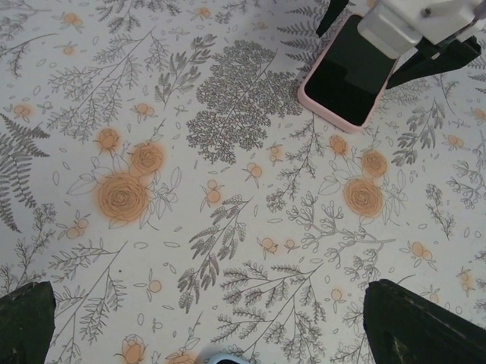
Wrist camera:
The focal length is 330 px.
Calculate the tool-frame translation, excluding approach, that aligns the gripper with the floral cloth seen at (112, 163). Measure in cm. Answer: It's 8.2 cm to the left and 3.5 cm down.
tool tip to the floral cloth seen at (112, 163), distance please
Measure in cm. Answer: 21.2 cm away.
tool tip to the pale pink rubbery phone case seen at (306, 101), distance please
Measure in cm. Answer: 28.1 cm away.
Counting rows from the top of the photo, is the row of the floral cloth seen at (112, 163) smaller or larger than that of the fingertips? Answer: The row number is smaller for the floral cloth seen at (112, 163).
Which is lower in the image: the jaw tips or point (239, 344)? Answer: In the image, point (239, 344) appears lower than the jaw tips.
